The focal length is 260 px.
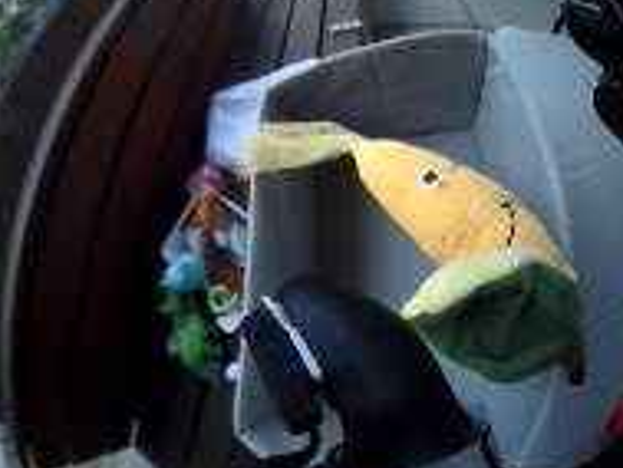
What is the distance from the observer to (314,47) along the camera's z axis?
2.800ft

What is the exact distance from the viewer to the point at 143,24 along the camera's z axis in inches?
21.78

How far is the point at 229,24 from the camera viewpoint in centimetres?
92.2

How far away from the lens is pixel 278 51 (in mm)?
889

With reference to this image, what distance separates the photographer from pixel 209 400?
67.5 centimetres

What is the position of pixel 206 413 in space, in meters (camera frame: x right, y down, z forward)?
(-0.263, 0.572, 0.667)

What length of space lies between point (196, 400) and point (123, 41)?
120.4 centimetres

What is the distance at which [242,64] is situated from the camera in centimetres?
91.9

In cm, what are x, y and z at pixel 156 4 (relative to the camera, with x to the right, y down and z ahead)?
(-47.2, -84.8, 57.7)

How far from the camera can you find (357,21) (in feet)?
2.740

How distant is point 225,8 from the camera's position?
2.917ft

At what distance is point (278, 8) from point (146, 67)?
2.517 ft

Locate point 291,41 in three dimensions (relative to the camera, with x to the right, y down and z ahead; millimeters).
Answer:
(-14, -772, 888)

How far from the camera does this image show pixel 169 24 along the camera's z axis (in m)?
0.647
